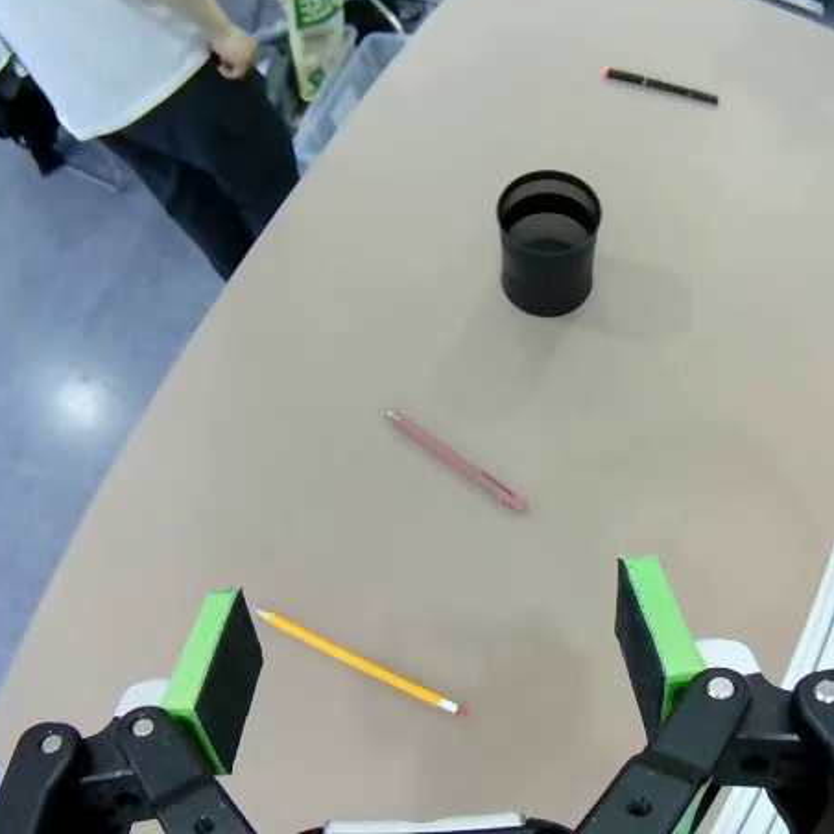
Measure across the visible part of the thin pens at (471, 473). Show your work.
Real size ≈ 14.3 cm
Edges: (386, 413), (527, 512)
Size in pixels = √((527 − 386)² + (512 − 413)²) = 172 px
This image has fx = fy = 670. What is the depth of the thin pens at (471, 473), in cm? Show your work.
Depth = focal length × real size / size in pixels = 670 × 14.3 / 172 = 55.7 cm
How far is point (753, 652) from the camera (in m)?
0.45
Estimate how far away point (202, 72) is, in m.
0.97
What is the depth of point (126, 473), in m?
0.59
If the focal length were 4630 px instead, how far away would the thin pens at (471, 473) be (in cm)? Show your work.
Depth = focal length × real size / size in pixels = 4630 × 14.3 / 172 = 384.9 cm
